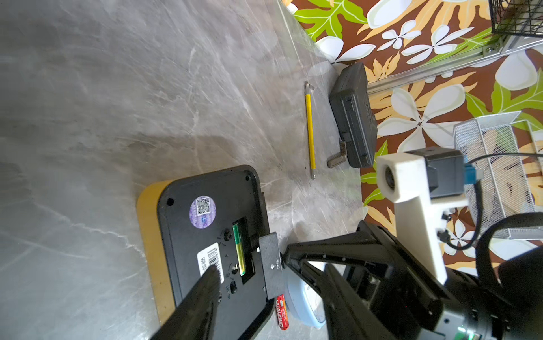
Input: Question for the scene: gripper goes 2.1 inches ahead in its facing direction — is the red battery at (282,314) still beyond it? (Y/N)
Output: Y
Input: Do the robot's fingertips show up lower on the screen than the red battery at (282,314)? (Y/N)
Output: N.
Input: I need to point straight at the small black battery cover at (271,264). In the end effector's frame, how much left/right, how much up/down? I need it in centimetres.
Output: Shift 0.1 centimetres to the right and 5.7 centimetres down.
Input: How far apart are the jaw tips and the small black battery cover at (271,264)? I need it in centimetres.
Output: Looks like 7.7 centimetres.
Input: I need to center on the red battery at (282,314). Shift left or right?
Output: Right, that's it.
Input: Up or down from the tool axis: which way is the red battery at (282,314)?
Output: To aim directly at the red battery at (282,314), the end effector must shift, in its own frame, down.
